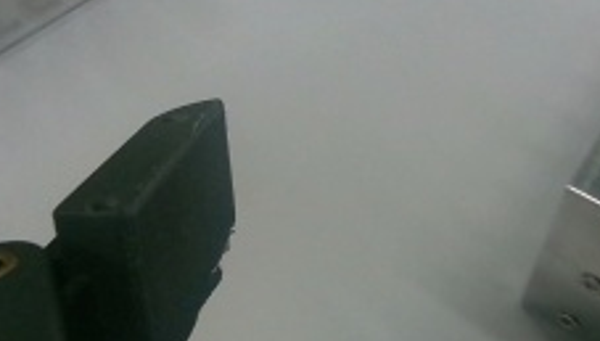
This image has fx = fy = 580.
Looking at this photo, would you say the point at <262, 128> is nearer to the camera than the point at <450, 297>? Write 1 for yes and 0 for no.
0
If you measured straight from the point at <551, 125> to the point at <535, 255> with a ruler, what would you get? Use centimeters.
6.3 centimetres
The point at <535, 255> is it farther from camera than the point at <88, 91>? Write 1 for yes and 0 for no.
0
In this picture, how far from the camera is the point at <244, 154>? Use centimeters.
25.0 centimetres
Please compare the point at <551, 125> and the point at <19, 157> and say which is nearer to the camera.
The point at <551, 125>
